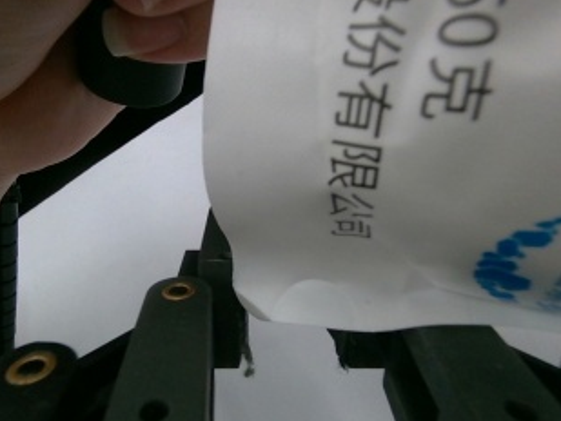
Depth of pixel (411, 57) from the viewer?
[1] 5 cm
[2] 10 cm
1
Not the pixel distance, the real one: how far is pixel (314, 294) from pixel (411, 57)?
[1] 4 cm
[2] 7 cm
[3] 12 cm
1
Looking at this photo, what's the depth of pixel (291, 369)?
[1] 38 cm
[2] 12 cm
[3] 26 cm
[4] 18 cm
4
